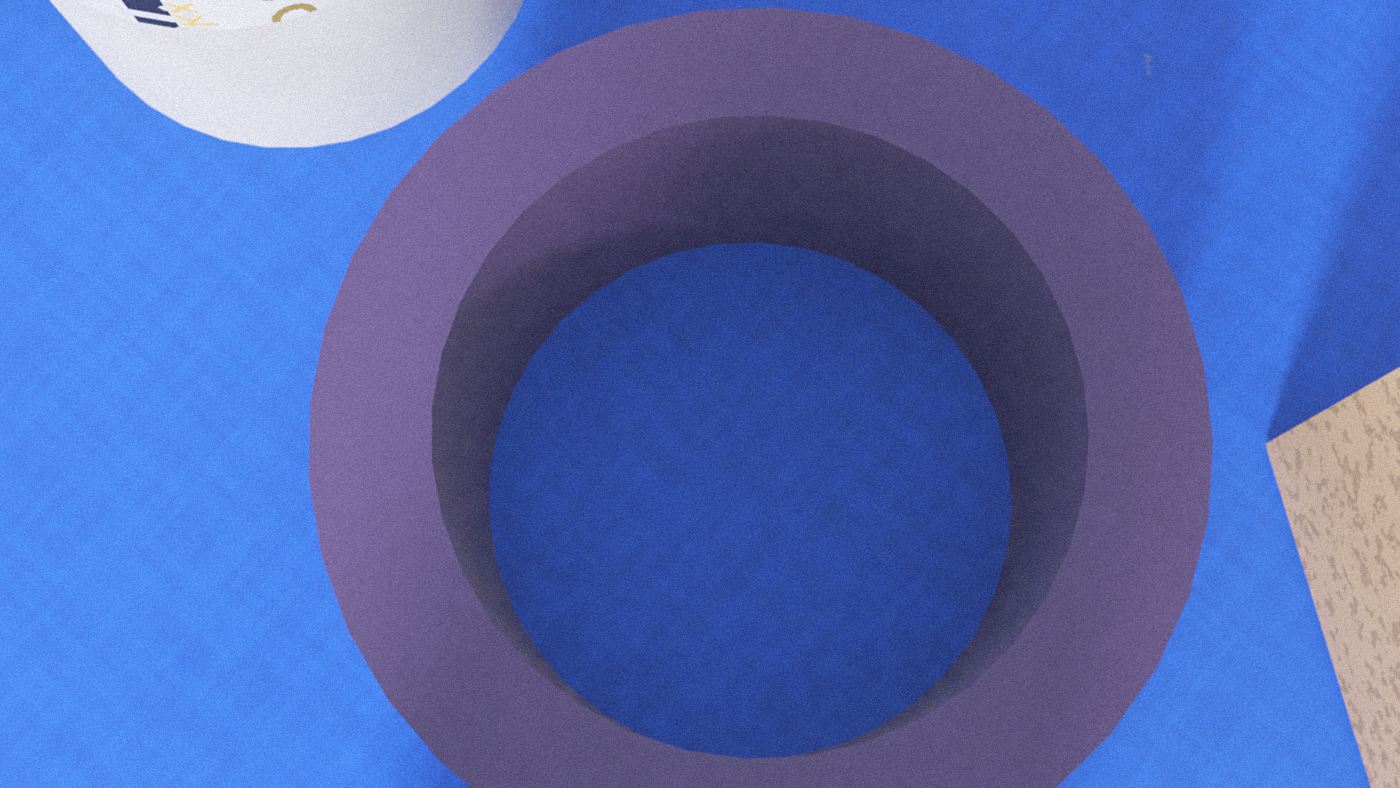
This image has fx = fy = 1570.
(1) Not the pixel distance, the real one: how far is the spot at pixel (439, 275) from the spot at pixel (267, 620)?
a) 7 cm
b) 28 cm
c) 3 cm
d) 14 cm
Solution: a
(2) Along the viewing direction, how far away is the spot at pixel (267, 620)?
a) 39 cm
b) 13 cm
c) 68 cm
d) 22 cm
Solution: d
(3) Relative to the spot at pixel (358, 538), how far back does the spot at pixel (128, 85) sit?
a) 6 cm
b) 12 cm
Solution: a
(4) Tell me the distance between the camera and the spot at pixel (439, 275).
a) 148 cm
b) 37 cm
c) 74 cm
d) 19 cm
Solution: d
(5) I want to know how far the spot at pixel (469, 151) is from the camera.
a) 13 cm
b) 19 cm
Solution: b
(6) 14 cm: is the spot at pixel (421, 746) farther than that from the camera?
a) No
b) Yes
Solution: b
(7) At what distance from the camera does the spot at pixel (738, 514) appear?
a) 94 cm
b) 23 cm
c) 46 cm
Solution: b
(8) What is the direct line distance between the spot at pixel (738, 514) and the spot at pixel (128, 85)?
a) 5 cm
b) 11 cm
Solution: b
